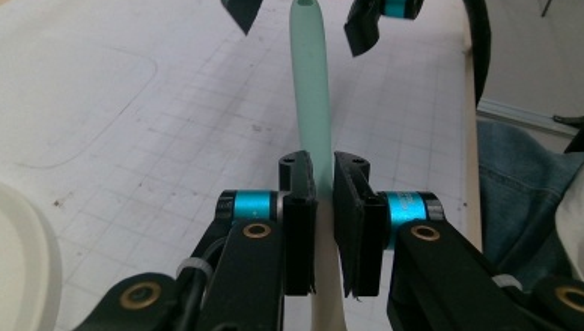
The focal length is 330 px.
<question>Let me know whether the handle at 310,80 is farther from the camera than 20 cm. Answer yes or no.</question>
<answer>no</answer>
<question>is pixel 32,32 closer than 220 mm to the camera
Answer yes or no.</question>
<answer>no</answer>
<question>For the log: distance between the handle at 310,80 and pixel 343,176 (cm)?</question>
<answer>4.7 cm</answer>
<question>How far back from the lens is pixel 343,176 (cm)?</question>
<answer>8.7 cm</answer>
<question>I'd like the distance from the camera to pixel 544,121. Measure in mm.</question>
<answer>1242 mm</answer>
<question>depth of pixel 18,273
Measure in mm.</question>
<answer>174 mm</answer>
